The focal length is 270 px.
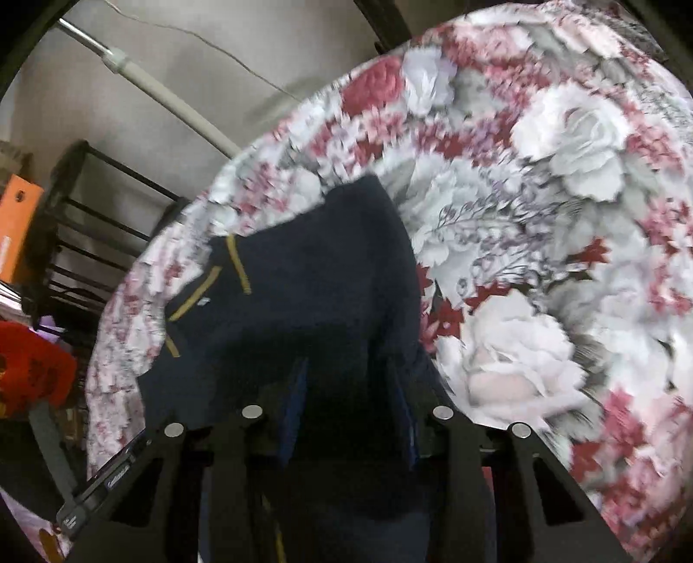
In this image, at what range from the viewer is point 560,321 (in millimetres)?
95

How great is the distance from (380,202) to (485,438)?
5.13 inches

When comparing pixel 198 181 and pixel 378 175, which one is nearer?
pixel 378 175

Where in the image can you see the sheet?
[541, 216]

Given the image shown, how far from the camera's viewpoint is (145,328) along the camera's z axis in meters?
0.314

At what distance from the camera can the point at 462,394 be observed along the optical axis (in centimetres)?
11.3

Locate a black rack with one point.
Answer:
(86,243)

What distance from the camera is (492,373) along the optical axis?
0.108 m

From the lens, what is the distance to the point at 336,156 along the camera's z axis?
174 millimetres

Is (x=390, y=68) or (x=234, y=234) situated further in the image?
(x=234, y=234)

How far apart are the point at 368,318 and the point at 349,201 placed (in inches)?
2.91

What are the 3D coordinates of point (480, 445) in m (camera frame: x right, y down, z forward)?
(0.039, 0.044, 0.062)

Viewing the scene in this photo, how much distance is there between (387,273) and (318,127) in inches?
5.35

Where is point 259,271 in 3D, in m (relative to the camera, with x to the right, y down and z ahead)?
(-0.064, -0.017, 0.187)

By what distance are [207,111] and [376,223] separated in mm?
661

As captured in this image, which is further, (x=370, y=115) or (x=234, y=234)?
(x=234, y=234)

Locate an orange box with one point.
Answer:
[18,225]

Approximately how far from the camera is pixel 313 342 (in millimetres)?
146

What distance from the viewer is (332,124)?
173mm

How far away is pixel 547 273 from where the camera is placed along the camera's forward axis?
102 millimetres
